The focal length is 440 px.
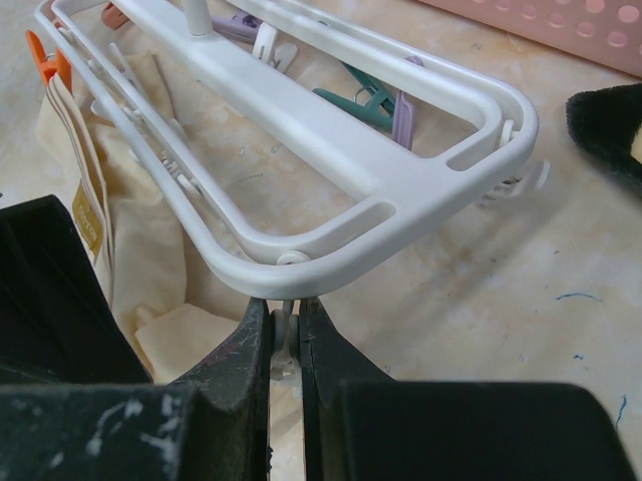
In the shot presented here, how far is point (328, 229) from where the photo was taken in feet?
0.44

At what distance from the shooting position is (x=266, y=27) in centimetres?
26.6

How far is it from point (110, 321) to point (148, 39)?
27.4 cm

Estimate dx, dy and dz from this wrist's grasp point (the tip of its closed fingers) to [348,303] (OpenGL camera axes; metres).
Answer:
(0.024, -0.012, -0.086)

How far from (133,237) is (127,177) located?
0.130ft

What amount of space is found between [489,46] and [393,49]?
0.280ft

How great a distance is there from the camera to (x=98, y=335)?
0.16 m

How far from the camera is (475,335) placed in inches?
8.36

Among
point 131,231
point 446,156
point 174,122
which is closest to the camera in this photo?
point 446,156

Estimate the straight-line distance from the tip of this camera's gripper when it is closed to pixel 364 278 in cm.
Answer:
9.4

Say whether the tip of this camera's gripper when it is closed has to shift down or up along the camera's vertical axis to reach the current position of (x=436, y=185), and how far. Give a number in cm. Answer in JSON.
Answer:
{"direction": "up", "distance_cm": 3.9}

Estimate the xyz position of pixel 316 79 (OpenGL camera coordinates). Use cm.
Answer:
(-0.3, 10.7, -28.8)

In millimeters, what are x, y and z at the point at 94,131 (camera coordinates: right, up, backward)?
(-144, 69, -269)

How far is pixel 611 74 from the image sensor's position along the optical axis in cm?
23.2

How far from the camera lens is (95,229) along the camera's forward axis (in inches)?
9.79

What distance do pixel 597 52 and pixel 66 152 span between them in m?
0.34

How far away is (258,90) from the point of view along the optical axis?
202mm

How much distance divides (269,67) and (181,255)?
0.12m

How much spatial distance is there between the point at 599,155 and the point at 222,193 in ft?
0.58

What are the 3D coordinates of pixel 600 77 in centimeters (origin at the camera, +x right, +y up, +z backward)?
(14.8, 8.6, -23.3)

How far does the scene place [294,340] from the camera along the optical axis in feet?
0.39

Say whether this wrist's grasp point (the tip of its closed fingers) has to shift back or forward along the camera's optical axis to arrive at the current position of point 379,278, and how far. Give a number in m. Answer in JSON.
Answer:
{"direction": "forward", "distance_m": 0.086}

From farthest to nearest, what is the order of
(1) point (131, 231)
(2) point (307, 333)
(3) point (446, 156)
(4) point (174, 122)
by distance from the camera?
(4) point (174, 122)
(1) point (131, 231)
(3) point (446, 156)
(2) point (307, 333)

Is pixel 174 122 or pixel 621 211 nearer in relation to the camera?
pixel 621 211

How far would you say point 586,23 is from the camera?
212mm

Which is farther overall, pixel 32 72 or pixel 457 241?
pixel 32 72

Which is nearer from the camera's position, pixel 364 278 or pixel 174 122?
pixel 364 278
